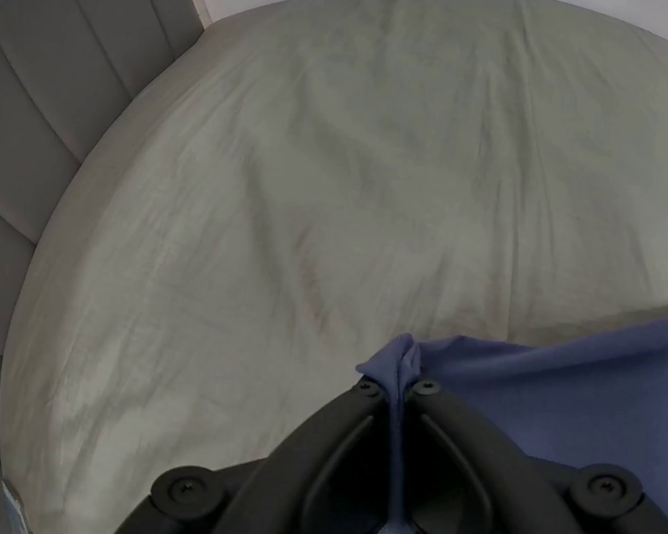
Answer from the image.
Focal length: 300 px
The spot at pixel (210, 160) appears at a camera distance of 236 millimeters.
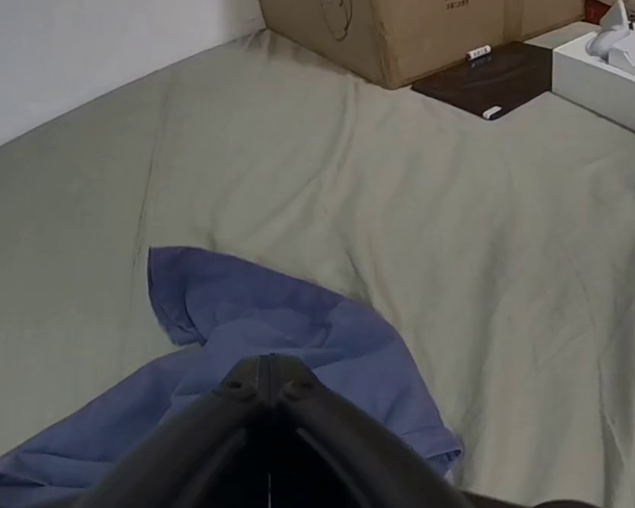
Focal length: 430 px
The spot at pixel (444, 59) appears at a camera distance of 634 millimeters.
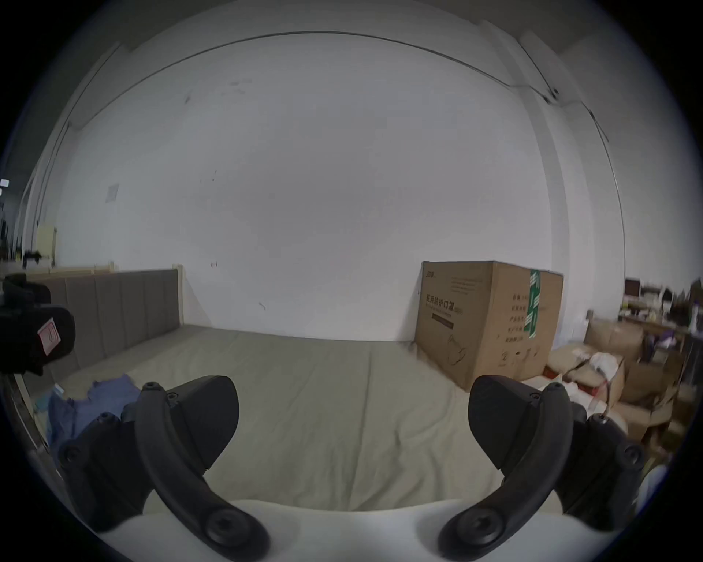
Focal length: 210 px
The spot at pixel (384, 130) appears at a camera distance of 1119 millimeters.
